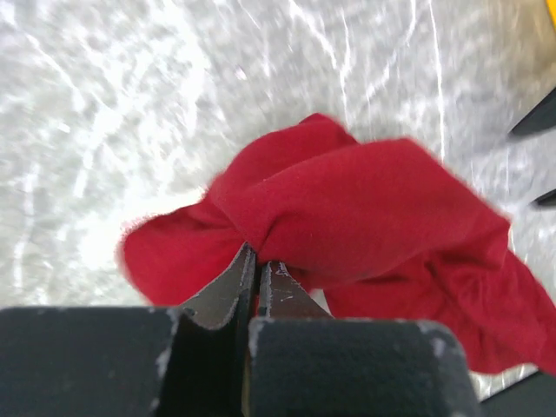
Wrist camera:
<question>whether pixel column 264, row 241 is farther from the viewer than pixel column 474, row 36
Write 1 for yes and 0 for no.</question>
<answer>0</answer>
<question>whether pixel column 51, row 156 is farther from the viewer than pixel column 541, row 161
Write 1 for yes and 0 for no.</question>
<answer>0</answer>
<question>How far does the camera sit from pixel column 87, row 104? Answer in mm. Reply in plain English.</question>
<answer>Approximately 324 mm.</answer>
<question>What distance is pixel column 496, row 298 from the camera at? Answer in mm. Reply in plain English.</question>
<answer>327 mm or so.</answer>
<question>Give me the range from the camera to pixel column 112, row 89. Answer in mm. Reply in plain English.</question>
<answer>About 327 mm.</answer>
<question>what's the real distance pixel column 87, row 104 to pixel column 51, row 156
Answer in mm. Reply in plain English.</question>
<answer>approx 60 mm</answer>
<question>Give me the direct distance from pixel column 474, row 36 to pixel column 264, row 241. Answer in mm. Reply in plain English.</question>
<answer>About 375 mm apart.</answer>
